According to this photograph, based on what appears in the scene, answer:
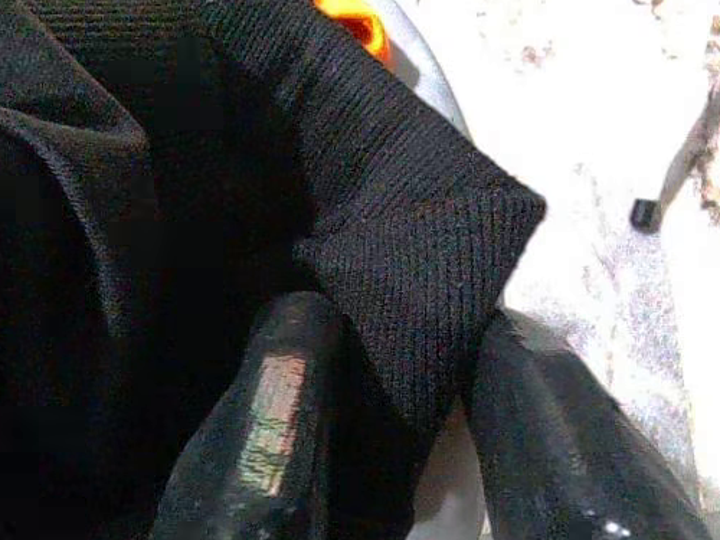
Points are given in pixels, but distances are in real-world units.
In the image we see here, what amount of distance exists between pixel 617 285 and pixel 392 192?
2.097 feet

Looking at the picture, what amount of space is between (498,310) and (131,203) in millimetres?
53

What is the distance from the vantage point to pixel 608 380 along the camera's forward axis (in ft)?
2.08

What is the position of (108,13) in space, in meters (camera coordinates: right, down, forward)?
(-0.038, -0.038, 0.090)

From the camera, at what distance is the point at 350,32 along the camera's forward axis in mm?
102

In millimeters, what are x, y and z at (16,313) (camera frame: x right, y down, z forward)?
(-40, 5, 69)

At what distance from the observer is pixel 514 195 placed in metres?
0.08

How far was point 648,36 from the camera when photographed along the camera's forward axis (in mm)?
763

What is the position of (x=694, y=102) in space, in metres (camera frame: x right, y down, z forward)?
(0.408, -0.203, 0.717)

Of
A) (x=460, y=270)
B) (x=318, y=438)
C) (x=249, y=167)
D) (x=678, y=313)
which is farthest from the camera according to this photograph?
(x=678, y=313)

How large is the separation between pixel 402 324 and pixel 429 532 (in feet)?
0.12

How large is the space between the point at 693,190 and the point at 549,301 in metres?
0.21

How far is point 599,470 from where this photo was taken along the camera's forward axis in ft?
0.18

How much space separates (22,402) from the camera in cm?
7.1

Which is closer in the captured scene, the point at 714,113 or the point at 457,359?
the point at 457,359

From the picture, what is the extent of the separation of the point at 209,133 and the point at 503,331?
59mm

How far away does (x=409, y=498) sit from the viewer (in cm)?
8.8

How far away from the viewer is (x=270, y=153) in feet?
0.34

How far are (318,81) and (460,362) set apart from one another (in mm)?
52

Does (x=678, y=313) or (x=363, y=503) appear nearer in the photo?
(x=363, y=503)

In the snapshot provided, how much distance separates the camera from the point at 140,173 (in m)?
0.08

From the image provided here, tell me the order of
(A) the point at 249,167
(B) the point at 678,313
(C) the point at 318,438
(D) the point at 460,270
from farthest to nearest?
(B) the point at 678,313 > (A) the point at 249,167 > (D) the point at 460,270 > (C) the point at 318,438
